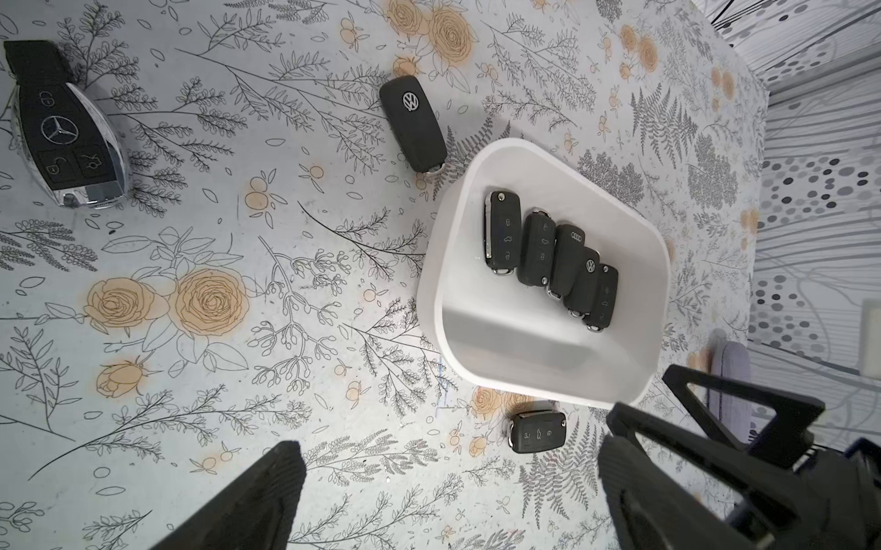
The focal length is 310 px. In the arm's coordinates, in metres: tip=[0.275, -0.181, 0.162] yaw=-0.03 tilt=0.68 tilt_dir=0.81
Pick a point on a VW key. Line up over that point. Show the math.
VW key: pixel (413, 124)
Spot straight below the gripper: (349, 353)
Offset right in the image ≈ 0.042 m
Offset up in the image ≈ 0.160 m
Image right, in the arm's axes = (cos(yaw), sin(yaw)) = (cos(-0.03), sin(-0.03)) = (1.000, -0.030)
Image up, in the arm's axes = (-sin(yaw), cos(yaw)) = (0.030, 1.000)
Move = offset right × image right + offset up × image up = 0.042 × (1.000, -0.030) + 0.160 × (0.030, 1.000) = (0.047, 0.159) m
New position = tip + move = (0.275, -0.181) + (0.047, 0.159) = (0.322, -0.022) m
Length of the move = √(0.047² + 0.159²) = 0.166 m
Lined up to begin with (within 0.02 m)? 0.166 ≥ 0.02, so no
